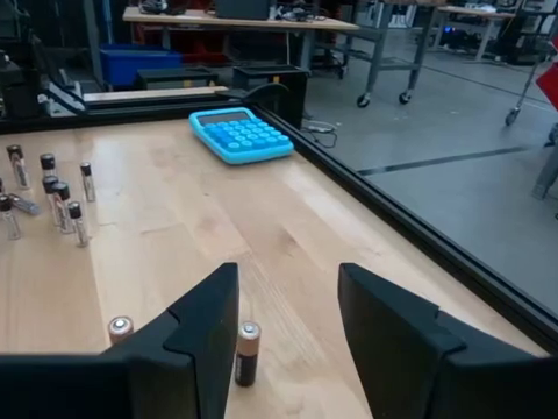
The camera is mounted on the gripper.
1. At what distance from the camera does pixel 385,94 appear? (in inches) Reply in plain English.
Around 160.5 in.
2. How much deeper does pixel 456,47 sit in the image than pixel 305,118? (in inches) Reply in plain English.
by 110.7 in
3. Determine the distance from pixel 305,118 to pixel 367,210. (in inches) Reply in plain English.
Roughly 115.8 in.
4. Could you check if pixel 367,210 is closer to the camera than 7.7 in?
no
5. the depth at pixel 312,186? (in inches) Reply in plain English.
Pixel 312,186 sits about 18.8 in away.
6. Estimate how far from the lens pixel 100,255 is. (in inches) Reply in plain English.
Estimated at 12.9 in.
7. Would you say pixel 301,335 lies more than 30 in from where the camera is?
no
